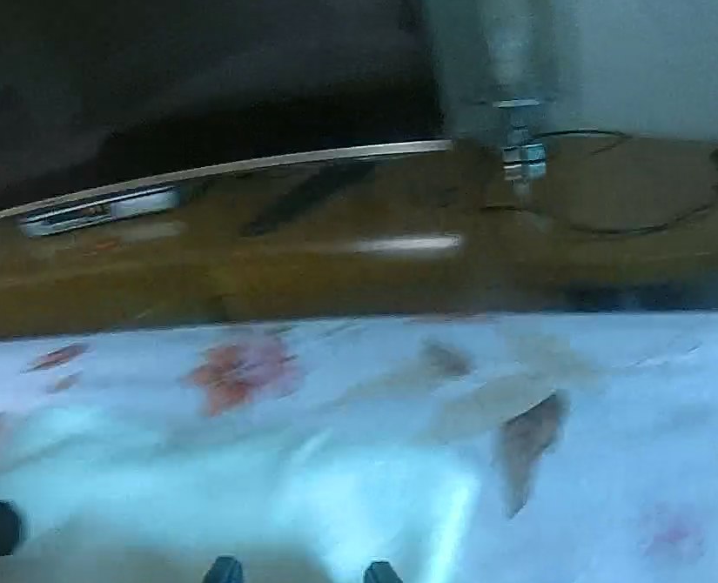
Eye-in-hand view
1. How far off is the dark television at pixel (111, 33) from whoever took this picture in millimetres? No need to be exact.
767
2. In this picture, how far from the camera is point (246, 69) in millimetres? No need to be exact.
758
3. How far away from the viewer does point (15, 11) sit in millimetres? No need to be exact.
772
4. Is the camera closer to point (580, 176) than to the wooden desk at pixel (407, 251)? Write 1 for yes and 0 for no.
0
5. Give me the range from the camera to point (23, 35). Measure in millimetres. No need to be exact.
790
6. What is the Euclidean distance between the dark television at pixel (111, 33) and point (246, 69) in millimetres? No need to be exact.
198
